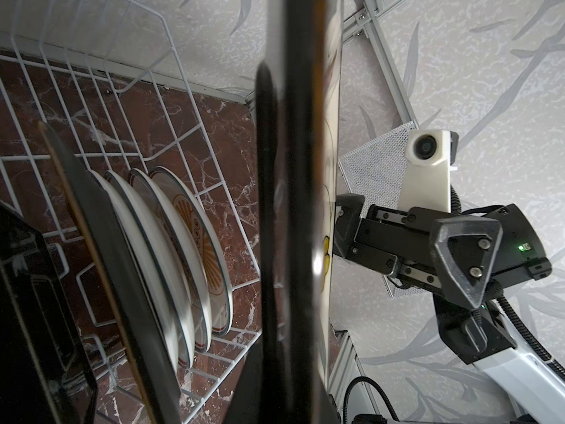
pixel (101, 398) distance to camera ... 28.5 cm
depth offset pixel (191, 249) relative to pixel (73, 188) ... 8.5 cm
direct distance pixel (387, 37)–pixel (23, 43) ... 68.5 cm
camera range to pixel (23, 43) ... 33.0 cm
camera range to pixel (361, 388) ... 77.8 cm
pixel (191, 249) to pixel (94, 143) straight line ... 26.3 cm
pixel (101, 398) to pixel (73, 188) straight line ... 26.6 cm
